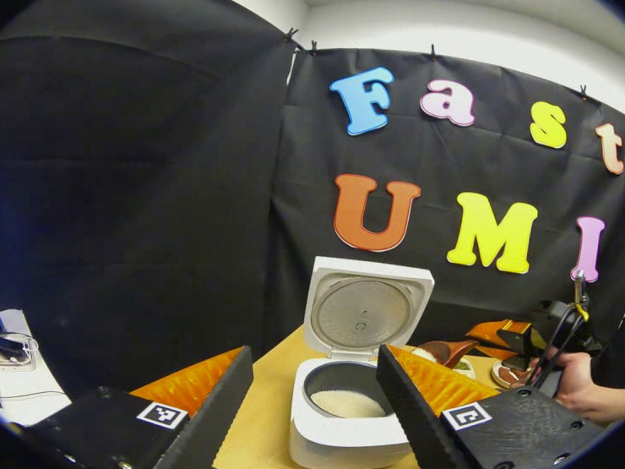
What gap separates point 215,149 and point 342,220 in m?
0.538

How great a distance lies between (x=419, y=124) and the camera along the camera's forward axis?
90.0 centimetres

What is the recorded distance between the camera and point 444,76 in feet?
2.770

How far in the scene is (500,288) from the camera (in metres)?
0.790

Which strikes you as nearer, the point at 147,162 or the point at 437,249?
the point at 147,162

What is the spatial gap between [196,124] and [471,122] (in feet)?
3.235

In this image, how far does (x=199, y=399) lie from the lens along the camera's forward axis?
84 mm

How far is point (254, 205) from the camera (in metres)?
0.976

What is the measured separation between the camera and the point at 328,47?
1.017 m

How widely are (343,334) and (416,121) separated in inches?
35.38

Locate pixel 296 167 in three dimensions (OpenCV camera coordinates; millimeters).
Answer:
(-66, -297, 1028)

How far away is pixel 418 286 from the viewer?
17.60 inches

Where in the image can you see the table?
(258, 440)

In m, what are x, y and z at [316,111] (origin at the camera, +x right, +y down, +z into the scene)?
(0.010, -0.586, 1.020)

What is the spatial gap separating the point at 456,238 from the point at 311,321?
665 mm

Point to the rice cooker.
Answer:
[350, 416]

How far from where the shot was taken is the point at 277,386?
1.657ft

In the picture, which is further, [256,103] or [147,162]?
[256,103]
